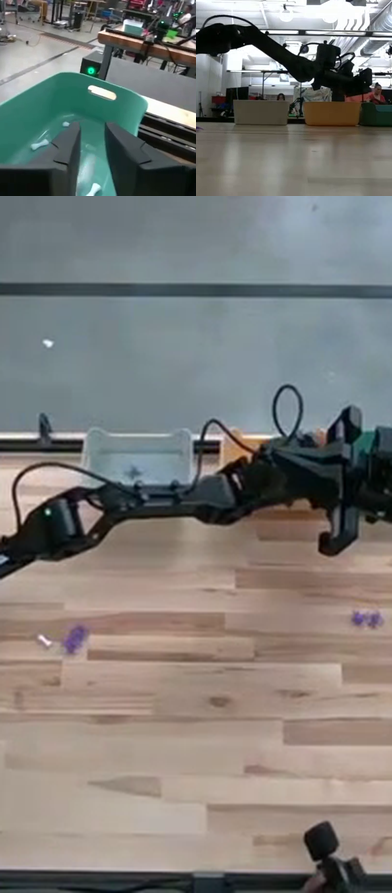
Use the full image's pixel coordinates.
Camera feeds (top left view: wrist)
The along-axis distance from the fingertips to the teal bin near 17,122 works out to 8.8 centimeters.
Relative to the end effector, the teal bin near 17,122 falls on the left.
